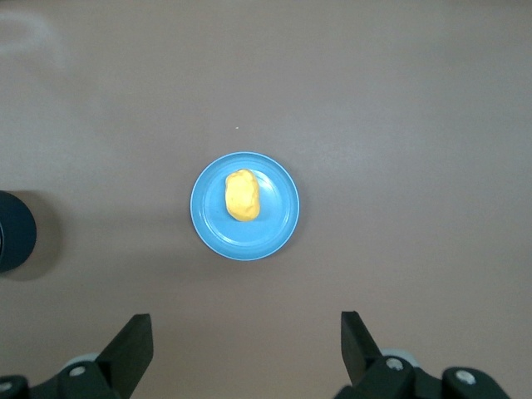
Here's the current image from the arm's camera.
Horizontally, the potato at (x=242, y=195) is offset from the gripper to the left.
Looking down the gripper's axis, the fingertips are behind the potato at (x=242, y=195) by 39.7 cm.
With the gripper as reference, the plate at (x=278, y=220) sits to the right.
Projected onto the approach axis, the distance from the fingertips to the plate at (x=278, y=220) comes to 42.9 cm.
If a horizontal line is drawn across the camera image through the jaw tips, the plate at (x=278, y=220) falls above it.
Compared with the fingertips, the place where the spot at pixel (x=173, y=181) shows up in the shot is higher.
